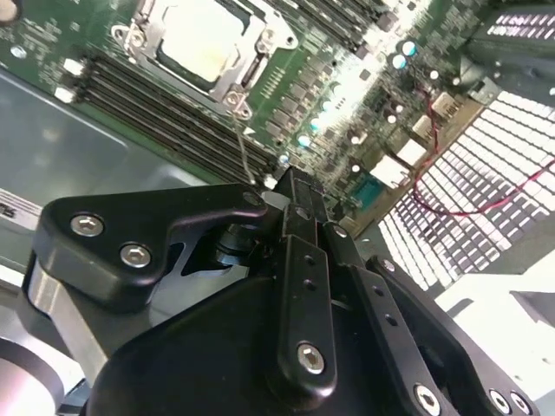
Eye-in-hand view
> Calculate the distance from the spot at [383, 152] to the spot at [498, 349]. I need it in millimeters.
302
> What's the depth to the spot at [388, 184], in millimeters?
239
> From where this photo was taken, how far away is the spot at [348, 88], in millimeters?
236
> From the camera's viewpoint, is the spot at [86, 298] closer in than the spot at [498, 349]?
yes
